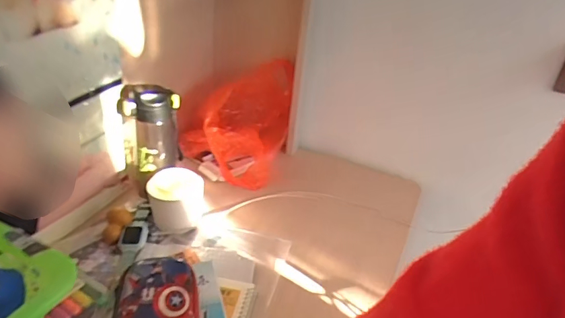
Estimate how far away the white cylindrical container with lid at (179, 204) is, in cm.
78.0
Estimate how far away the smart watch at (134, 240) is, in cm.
76.2
